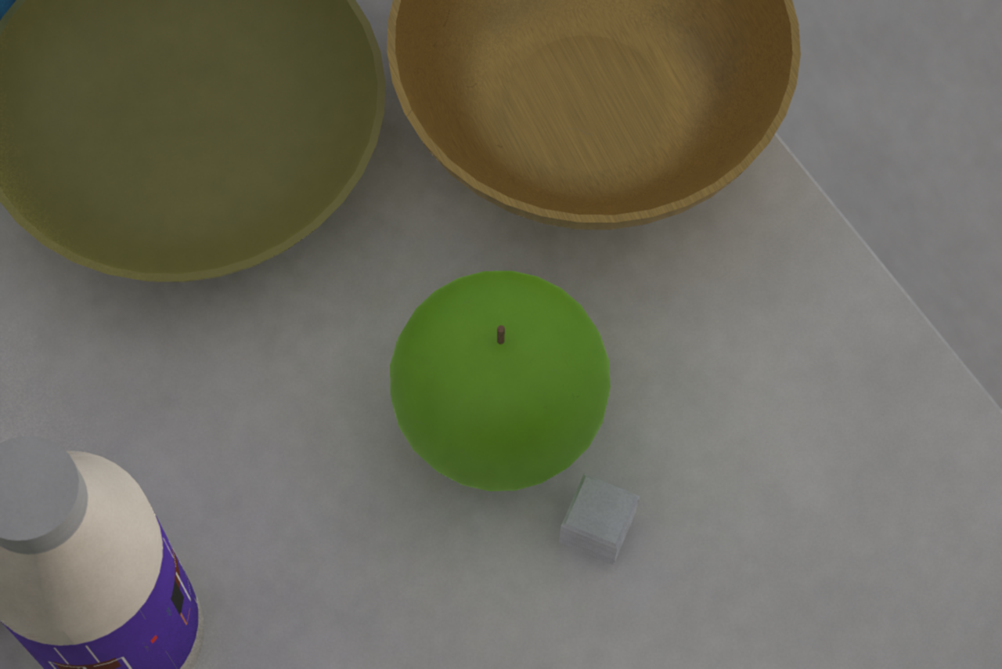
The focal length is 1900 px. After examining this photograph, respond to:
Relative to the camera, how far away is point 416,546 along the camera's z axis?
2.221 feet

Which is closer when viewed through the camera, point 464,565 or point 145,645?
point 145,645

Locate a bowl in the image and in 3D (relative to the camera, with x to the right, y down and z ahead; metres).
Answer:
[183,128], at (-0.123, -0.080, 0.738)

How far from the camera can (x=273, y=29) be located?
0.748 meters

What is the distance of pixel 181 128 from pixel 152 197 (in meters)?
0.031

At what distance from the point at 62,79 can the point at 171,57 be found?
44mm

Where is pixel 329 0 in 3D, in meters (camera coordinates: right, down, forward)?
(-0.066, -0.128, 0.732)

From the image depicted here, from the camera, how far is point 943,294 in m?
1.160

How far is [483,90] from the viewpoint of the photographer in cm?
74.4

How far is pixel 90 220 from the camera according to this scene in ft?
2.347

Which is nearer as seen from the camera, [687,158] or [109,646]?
[109,646]

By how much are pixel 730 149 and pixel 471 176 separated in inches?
4.10

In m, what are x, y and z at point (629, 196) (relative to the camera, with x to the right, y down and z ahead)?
(0.049, -0.052, 0.722)

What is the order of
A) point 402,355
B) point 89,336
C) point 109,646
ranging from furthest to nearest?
point 89,336 > point 402,355 > point 109,646

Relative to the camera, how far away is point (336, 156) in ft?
2.367

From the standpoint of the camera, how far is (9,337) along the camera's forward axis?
2.321 feet

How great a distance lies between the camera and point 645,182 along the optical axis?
728 mm

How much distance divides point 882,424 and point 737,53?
154 millimetres
